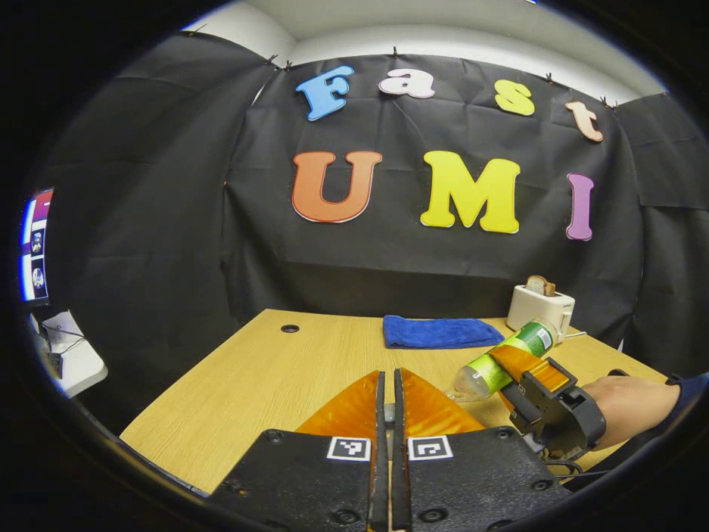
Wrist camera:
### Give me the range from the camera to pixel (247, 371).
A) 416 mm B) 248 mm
A

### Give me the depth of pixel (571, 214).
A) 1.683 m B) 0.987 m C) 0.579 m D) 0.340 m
C

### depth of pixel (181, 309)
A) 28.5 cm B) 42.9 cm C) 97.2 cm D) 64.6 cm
D

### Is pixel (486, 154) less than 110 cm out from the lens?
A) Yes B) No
A

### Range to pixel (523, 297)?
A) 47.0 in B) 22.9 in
B

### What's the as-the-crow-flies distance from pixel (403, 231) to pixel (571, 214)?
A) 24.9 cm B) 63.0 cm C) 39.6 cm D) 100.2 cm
B

